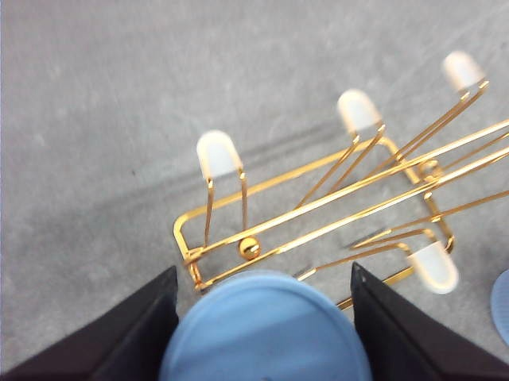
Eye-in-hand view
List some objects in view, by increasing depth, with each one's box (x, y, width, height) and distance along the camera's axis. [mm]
1. blue round object: [159, 273, 212, 108]; 91 mm
2. gold wire cup rack: [173, 52, 336, 242]; 354 mm

